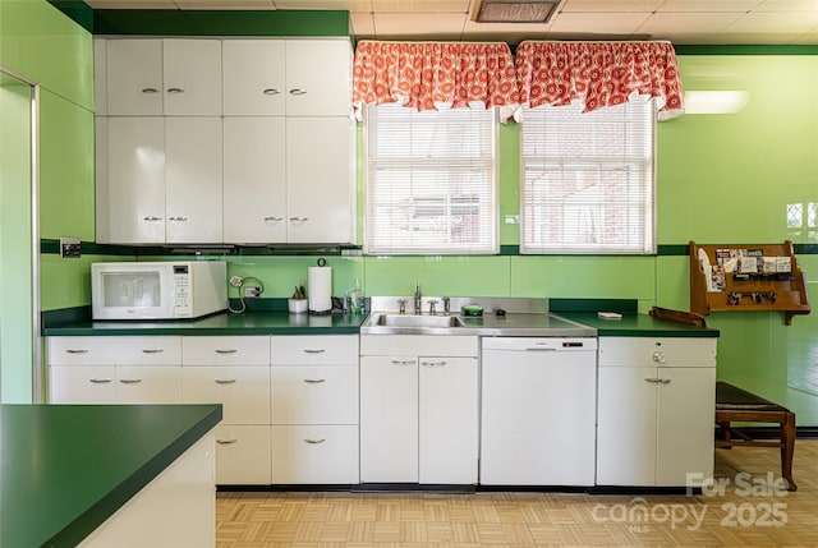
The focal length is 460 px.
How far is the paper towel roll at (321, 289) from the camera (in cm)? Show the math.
Edges: (318, 266), (318, 313)
Physical size ≈ 30.7 cm
Size in the image = 313 − 266 = 47 px
Distance = focal length × physical size / size in the image = 460 × 30.7 / 47 = 300.5 cm
